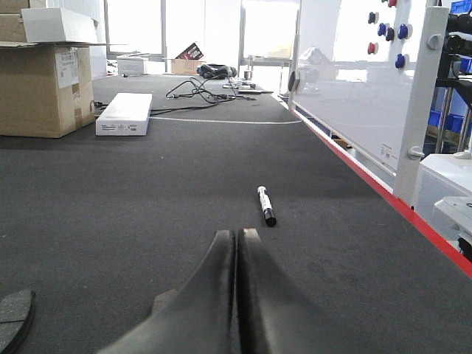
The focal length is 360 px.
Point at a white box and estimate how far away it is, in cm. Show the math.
Location: (125, 117)
Edge pixels: (102, 114), (148, 114)
Span in pixels = 148 − 102 = 46 px
Real span ≈ 13.8 cm
Depth = focal length × real span / span in pixels = 360 × 13.8 / 46 = 108.0 cm
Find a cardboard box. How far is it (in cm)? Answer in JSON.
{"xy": [46, 97], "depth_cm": 97.0}
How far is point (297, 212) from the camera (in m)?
0.628
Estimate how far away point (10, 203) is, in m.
0.612
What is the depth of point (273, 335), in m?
0.063
